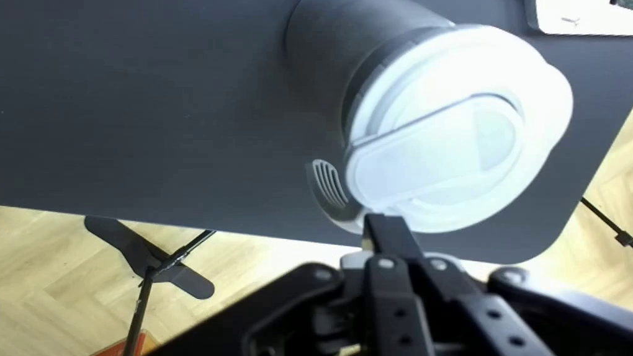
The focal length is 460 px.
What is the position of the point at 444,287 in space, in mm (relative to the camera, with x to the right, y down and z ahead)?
(33, 28, 116)

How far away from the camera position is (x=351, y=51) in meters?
0.22

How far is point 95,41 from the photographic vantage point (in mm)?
360

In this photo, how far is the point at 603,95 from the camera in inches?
17.96

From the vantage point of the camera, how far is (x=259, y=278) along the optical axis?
4.681 ft

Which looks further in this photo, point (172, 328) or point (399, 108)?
point (172, 328)

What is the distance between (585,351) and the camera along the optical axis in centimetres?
10.4

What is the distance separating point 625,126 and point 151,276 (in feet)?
4.76

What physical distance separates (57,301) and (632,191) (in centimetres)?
185.1

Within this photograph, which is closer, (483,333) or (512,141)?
(483,333)

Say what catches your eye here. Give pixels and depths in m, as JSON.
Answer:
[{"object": "glare-washed pale lid", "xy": [464, 72], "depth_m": 0.166}]

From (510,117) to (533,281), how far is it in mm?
75

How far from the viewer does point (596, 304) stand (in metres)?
0.11

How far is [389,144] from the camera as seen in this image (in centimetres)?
17.3

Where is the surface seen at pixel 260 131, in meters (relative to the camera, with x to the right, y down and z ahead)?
(-0.051, -0.042, 0.416)

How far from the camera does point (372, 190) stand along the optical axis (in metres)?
0.18

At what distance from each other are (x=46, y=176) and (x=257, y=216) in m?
0.19

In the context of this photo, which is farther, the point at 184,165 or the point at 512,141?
the point at 184,165
